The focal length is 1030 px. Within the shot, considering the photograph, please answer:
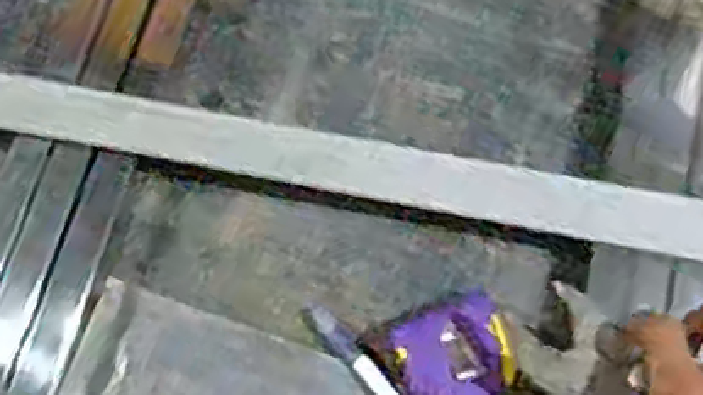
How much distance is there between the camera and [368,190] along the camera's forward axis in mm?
704

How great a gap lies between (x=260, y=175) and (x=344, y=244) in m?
0.076

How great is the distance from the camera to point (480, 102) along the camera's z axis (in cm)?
74.8

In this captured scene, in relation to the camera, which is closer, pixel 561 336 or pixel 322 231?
pixel 561 336

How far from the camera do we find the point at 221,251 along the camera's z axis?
692mm

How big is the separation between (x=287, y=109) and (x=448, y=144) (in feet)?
0.382

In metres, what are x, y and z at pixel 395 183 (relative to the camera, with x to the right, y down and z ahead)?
(0.030, -0.009, 0.707)

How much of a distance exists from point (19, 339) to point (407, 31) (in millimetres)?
353

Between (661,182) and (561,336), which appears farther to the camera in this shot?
(661,182)

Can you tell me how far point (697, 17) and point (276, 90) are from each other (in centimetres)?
30.2

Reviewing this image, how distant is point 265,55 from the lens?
29.07 inches

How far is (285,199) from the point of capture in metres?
0.704

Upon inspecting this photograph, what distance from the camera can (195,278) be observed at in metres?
0.686

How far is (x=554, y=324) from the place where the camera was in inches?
25.00

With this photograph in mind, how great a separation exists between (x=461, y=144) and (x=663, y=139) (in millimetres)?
134

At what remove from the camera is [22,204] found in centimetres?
66.7

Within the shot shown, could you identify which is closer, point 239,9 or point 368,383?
point 368,383

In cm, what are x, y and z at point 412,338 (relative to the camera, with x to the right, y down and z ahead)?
(3.8, 9.0, 66.5)

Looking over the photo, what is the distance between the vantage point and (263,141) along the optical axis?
712mm

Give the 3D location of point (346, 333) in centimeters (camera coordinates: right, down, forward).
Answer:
(-0.4, 8.8, 67.3)

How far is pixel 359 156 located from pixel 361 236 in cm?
5.9
